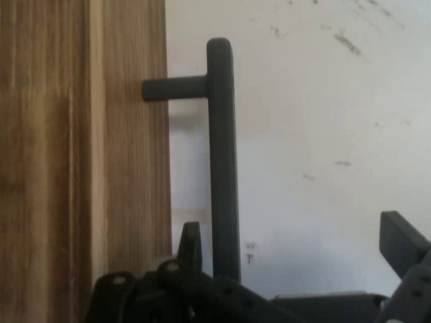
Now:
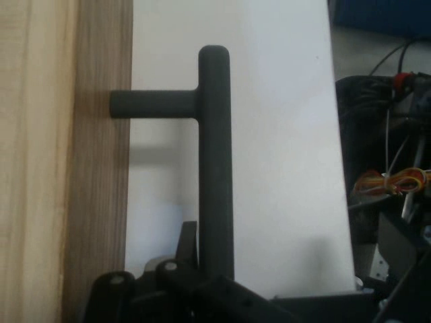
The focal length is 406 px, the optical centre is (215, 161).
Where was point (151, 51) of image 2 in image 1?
out of view
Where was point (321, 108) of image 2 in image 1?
out of view
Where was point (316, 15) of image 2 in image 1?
out of view
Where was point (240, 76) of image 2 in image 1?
out of view
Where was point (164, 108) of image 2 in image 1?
moved
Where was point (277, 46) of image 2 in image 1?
out of view
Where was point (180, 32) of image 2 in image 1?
out of view
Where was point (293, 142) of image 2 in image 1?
out of view
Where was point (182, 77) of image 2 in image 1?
out of view
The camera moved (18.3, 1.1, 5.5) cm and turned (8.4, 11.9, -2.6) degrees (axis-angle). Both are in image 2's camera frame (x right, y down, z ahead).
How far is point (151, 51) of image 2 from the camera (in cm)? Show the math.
Same point in image 1: out of view, so can't triangulate
Estimated depth ≈ 27.4 cm
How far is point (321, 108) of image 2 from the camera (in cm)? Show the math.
Same point in image 1: out of view, so can't triangulate
Estimated depth ≈ 26.9 cm
